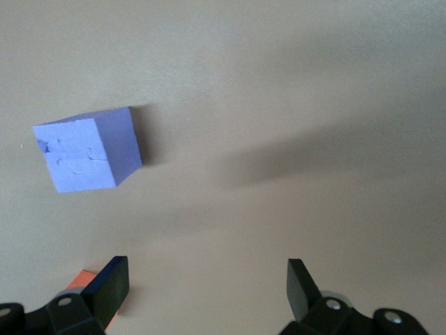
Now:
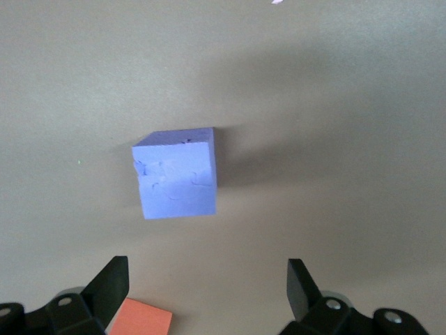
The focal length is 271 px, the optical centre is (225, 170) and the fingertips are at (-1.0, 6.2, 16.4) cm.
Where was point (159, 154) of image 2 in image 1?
[56, 132]
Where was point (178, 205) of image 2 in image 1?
[83, 179]
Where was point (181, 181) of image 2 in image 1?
[80, 157]
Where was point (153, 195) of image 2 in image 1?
[59, 170]
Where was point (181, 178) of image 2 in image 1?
[80, 154]
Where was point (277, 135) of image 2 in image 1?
[192, 113]
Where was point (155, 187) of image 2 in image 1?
[60, 163]
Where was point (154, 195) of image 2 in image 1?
[60, 170]
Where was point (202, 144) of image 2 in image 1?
[90, 121]
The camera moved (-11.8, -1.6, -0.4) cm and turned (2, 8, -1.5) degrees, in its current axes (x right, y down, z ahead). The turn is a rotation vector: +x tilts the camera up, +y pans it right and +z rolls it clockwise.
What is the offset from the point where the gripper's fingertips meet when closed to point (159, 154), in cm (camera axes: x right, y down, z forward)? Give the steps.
Match in image 1: (56, 132)
Lens distortion: small
With the camera's turn undone = (56, 132) rotated by (-2, -8, 1.5) degrees = (0, 133)
Parallax in x = 0 - 159 = -159 px
Pixels from centre = 0 - 225 = -225 px
Depth = (focal length * move right - pixels from centre * move ahead) / parallax = (271 * (-11.8) - (-225) * (-0.4)) / (-159) = (-3197.8 - 90) / (-159) = -3287.8 / (-159) = 20.7 cm
Right of the camera = (x - centre x) * depth / focal length = (159 - 225) * 20.7 / 271 = -5.0 cm
Down from the camera = (y - centre y) * depth / focal length = (154 - 170) * 20.7 / 271 = -1.2 cm
Offset = (right, down, depth) - fingertips = (-5.0, -1.2, 20.7) - (-1.0, 6.2, 16.4) = (-4.0, -7.4, 4.3) cm
If I closed now, would that point be between the fingertips? no
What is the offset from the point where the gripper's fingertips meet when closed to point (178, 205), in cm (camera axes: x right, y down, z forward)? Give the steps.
Match in image 1: (83, 179)
Lens distortion: small
With the camera's turn undone = (83, 179) rotated by (-2, -8, 1.5) degrees = (30, 185)
Parallax in x = 30 - 178 = -148 px
Pixels from centre = 30 - 225 = -195 px
Depth = (focal length * move right - pixels from centre * move ahead) / parallax = (271 * (-11.8) - (-195) * (-0.4)) / (-148) = (-3197.8 - 78) / (-148) = -3275.8 / (-148) = 22.1 cm
Right of the camera = (x - centre x) * depth / focal length = (178 - 225) * 22.1 / 271 = -3.8 cm
Down from the camera = (y - centre y) * depth / focal length = (205 - 170) * 22.1 / 271 = 2.9 cm
Offset = (right, down, depth) - fingertips = (-3.8, 2.9, 22.1) - (-1.0, 6.2, 16.4) = (-2.8, -3.3, 5.7) cm
If I closed now, would that point be between the fingertips? no
